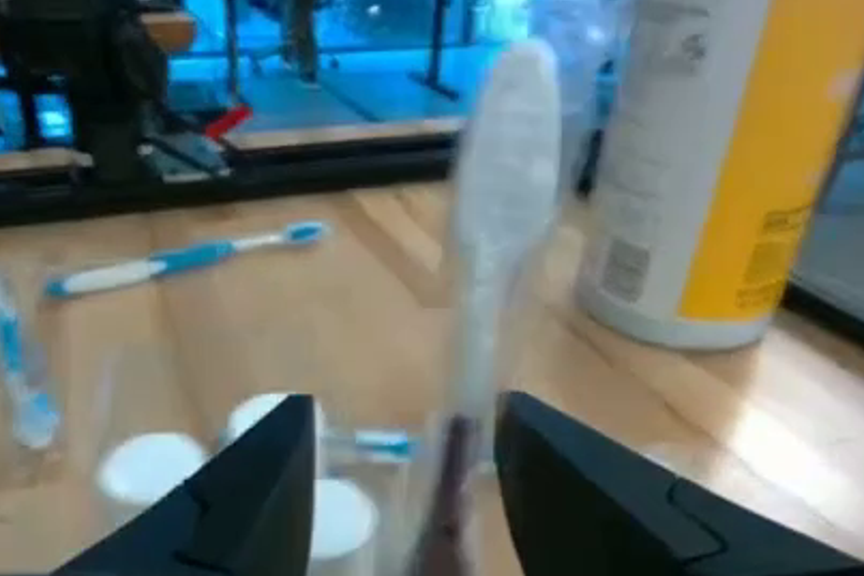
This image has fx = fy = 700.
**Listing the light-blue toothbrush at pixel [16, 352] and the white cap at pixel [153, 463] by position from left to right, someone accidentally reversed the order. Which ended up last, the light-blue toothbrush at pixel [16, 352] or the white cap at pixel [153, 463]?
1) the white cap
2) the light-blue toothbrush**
2

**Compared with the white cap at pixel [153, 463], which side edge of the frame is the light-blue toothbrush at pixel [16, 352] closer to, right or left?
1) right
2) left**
2

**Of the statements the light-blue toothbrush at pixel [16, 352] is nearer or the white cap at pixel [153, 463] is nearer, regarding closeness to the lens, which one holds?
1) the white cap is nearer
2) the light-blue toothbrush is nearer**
1

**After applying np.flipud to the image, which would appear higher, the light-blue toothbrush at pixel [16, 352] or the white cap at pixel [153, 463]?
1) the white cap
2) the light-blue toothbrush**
1

